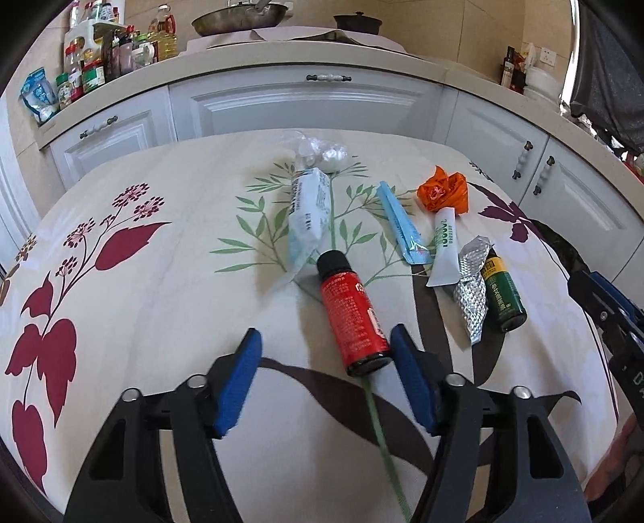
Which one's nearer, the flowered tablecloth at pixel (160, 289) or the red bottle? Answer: red bottle
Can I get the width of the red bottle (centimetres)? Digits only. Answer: 2.3
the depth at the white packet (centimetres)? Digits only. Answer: 14.9
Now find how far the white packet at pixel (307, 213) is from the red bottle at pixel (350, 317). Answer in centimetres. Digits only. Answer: 7.0
